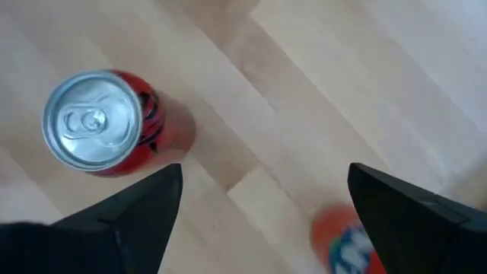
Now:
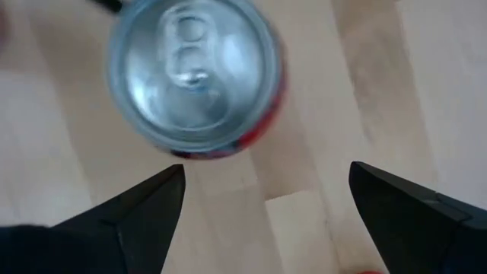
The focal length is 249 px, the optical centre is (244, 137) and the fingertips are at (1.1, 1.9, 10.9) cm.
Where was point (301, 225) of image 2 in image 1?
[263, 198]
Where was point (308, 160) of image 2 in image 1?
[242, 146]
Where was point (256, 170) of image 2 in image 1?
[209, 172]
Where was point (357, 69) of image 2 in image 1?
[245, 67]
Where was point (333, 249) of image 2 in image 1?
[295, 204]
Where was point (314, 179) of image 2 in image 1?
[253, 159]
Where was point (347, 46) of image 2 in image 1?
[229, 54]
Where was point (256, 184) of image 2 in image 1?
[214, 184]
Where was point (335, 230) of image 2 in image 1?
[289, 190]
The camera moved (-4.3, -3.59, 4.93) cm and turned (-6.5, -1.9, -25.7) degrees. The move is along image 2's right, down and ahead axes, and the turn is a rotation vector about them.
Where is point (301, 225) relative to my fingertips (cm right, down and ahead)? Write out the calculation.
Same point in image 1: (263, 198)
Lens distortion: small
With the camera's turn undone = (263, 198) rotated by (6.5, 1.9, 25.7) degrees = (249, 174)
Disparity in x = 249 - 301 = -52 px
Pixels from centre = 249 - 244 = 5 px
Depth = (focal length × move right - pixels from centre × move ahead) / disparity = (249 × (-4.3) - 5 × 4.93) / (-52) = (-1070.7 - 24.65) / (-52) = -1095.35 / (-52) = 21.1 cm
Right of the camera = (x - centre x) × depth / focal length = (301 - 244) × 21.1 / 249 = 4.8 cm
Down from the camera = (y - centre y) × depth / focal length = (225 - 137) × 21.1 / 249 = 7.5 cm
Offset = (right, down, depth) - fingertips = (4.8, 7.5, 21.1) - (1.1, 1.9, 10.9) = (3.7, 5.6, 10.2) cm
Would the fingertips close on that exact spot? no
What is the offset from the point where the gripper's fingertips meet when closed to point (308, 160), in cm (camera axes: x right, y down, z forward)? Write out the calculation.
Same point in image 1: (242, 146)
Lens distortion: small
With the camera's turn undone = (242, 146) rotated by (6.5, 1.9, 25.7) degrees = (253, 119)
Disparity in x = 253 - 308 = -55 px
Pixels from centre = 253 - 244 = 9 px
Depth = (focal length × move right - pixels from centre × move ahead) / disparity = (249 × (-4.3) - 9 × 4.93) / (-55) = (-1070.7 - 44.37) / (-55) = -1115.07 / (-55) = 20.3 cm
Right of the camera = (x - centre x) × depth / focal length = (308 - 244) × 20.3 / 249 = 5.2 cm
Down from the camera = (y - centre y) × depth / focal length = (160 - 137) × 20.3 / 249 = 1.9 cm
Offset = (right, down, depth) - fingertips = (5.2, 1.9, 20.3) - (1.1, 1.9, 10.9) = (4.1, 0.0, 9.4) cm
Would the fingertips close on that exact spot? no
